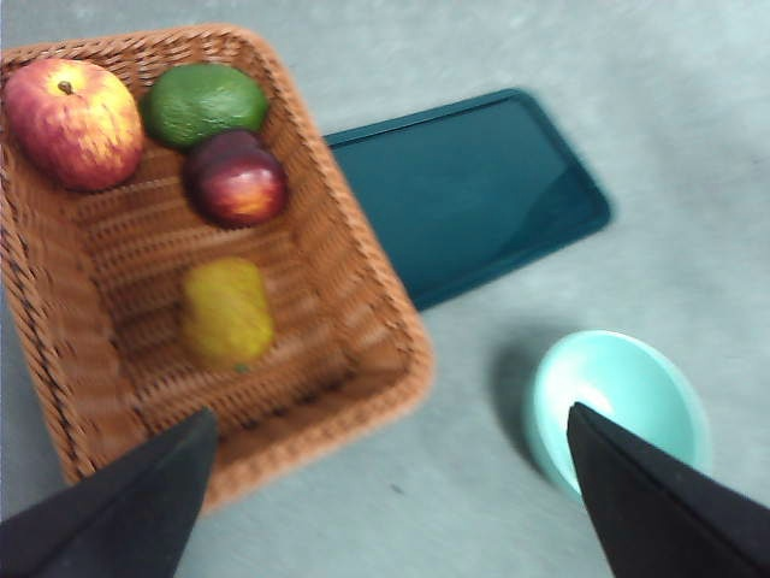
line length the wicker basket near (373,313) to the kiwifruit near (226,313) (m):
0.09
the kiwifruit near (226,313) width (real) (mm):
48
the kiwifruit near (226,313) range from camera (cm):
31
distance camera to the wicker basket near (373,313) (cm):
35
